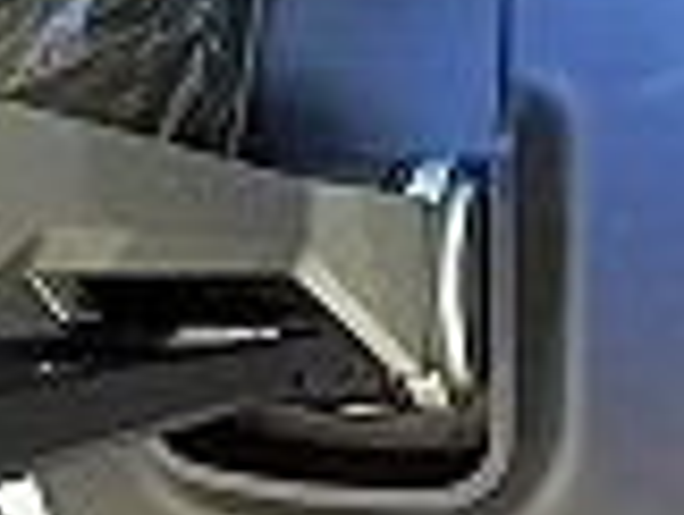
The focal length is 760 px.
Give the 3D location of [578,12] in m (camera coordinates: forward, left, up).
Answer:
(0.389, -0.123, 0.128)

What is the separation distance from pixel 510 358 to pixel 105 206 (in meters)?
0.234

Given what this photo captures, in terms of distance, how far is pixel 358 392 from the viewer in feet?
1.122

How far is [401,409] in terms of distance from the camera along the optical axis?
1.183 ft

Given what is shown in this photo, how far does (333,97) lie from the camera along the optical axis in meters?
0.463

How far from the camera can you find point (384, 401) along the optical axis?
35.2 centimetres

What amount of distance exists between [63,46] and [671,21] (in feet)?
0.926

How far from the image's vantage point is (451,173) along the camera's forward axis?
1.176 feet

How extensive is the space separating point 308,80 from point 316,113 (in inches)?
0.93

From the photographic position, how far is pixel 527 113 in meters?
0.384

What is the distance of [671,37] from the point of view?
14.55 inches

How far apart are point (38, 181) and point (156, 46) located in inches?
7.03

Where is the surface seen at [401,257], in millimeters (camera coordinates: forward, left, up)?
(311, -25, 0)

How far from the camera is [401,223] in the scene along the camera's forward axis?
0.313m

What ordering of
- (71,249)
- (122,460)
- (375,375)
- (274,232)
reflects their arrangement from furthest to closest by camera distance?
(122,460) > (375,375) > (274,232) > (71,249)

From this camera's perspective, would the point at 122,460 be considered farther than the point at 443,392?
Yes

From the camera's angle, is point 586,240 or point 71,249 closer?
point 71,249

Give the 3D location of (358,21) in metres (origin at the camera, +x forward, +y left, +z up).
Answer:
(0.469, -0.011, 0.145)

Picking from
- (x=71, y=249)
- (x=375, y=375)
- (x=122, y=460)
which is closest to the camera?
(x=71, y=249)

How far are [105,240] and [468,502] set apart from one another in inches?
9.96

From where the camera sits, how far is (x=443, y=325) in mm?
339

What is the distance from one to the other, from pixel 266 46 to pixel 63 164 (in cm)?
33.7

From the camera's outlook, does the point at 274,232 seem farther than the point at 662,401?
No
